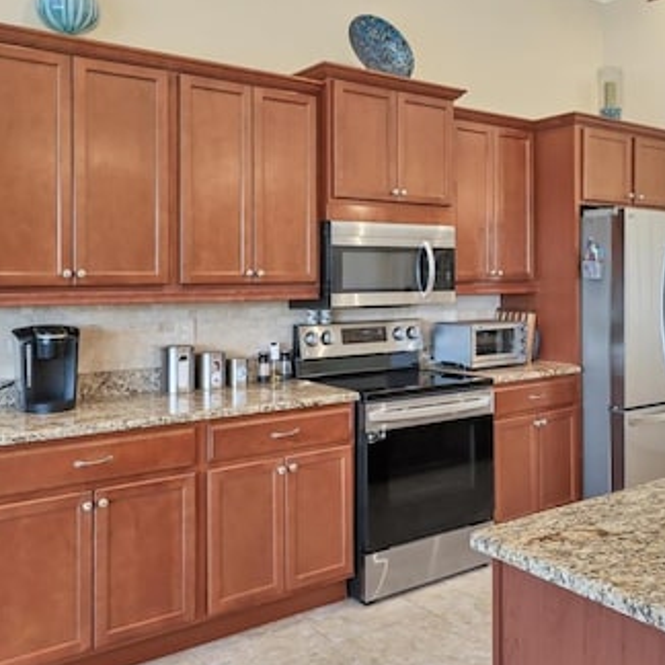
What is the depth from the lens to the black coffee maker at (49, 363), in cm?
279.9
